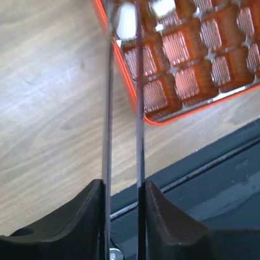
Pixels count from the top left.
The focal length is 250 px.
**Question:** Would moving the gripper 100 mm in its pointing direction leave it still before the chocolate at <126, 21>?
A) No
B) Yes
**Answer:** B

